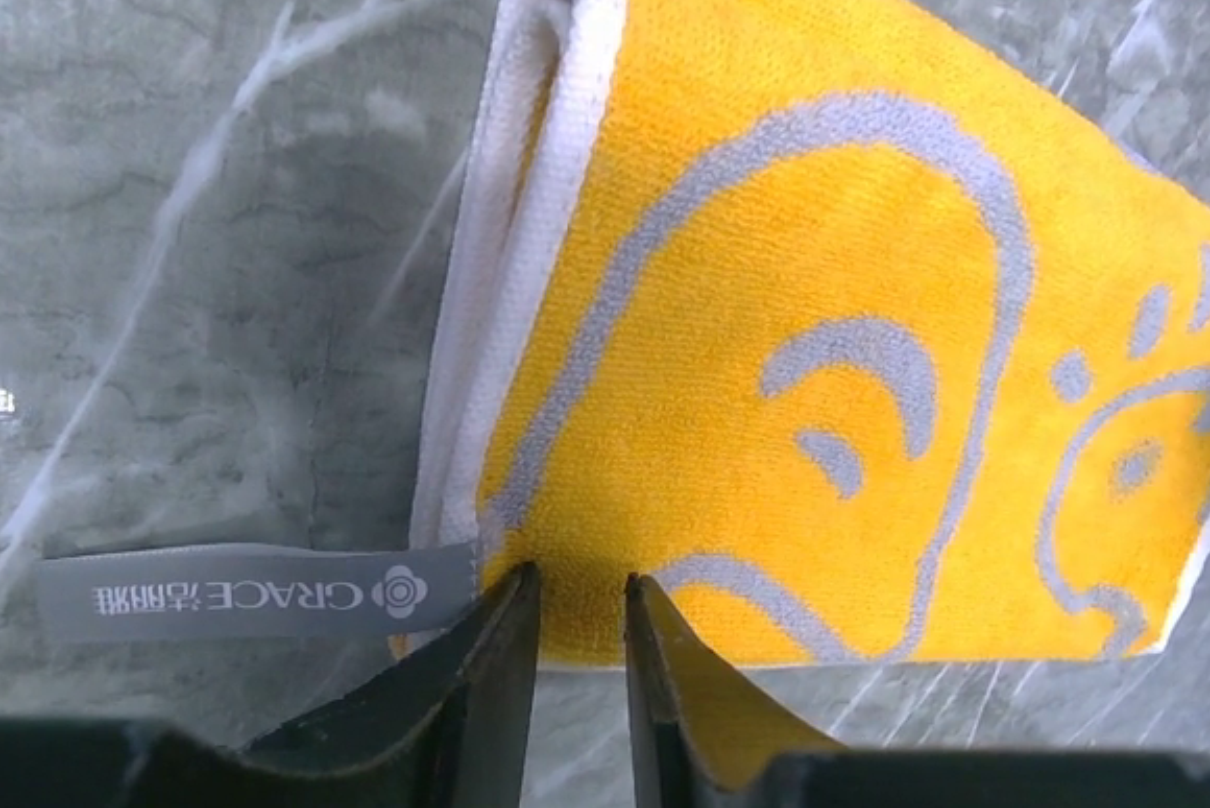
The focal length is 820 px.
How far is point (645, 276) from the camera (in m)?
0.125
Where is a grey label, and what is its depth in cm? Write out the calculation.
Position in the image: (238, 596)
Endpoints: (36, 595), (476, 587)
Apparent size = √((476 − 36)² + (595 − 587)²) = 440 px
True size ≈ 6.4 cm
Depth = focal length × true size / apparent size = 820 × 6.4 / 440 = 11.9 cm
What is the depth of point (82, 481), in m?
0.114
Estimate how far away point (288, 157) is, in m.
0.112
